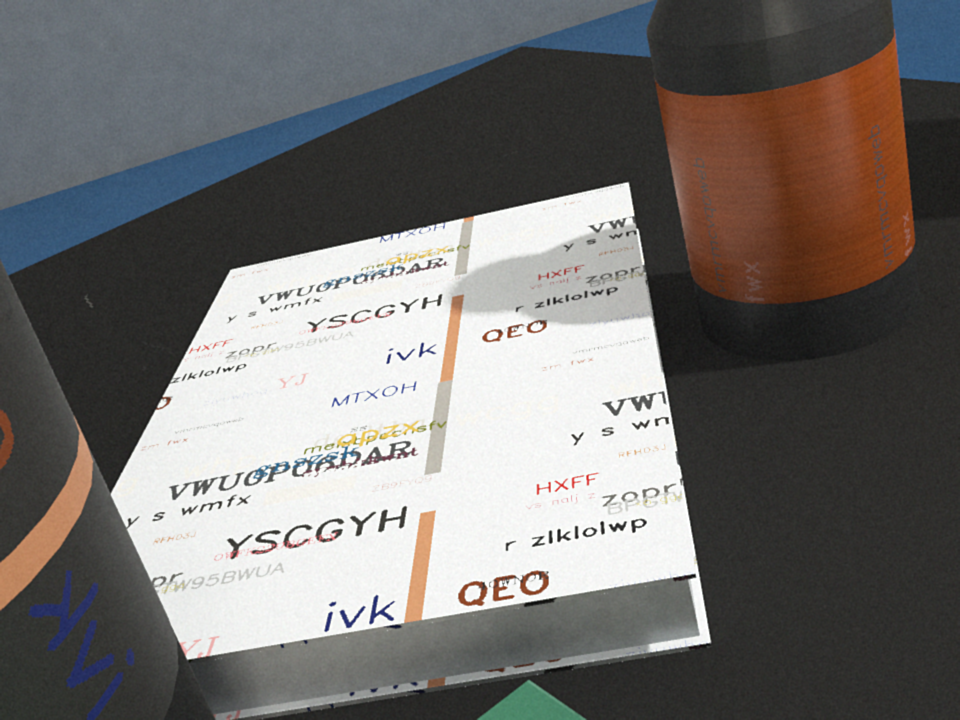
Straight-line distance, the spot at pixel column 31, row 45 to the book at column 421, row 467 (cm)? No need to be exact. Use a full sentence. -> The spot at pixel column 31, row 45 and the book at column 421, row 467 are 336 cm apart.
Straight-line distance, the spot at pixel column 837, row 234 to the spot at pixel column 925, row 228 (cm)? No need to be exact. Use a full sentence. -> The spot at pixel column 837, row 234 and the spot at pixel column 925, row 228 are 7 cm apart.
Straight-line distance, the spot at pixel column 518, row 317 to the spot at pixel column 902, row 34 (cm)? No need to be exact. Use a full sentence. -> The spot at pixel column 518, row 317 and the spot at pixel column 902, row 34 are 278 cm apart.
